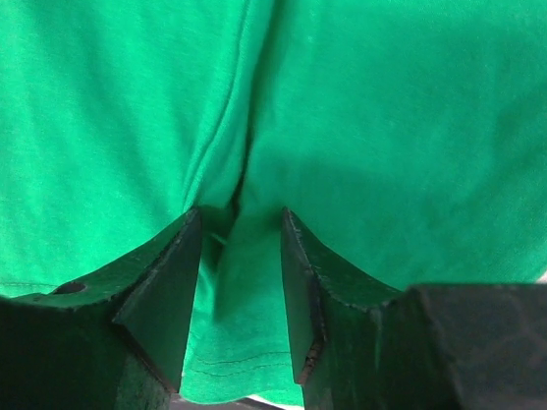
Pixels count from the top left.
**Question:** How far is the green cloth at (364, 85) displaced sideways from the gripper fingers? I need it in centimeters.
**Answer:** 4.2 to the right

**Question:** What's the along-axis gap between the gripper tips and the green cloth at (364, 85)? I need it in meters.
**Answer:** 0.022

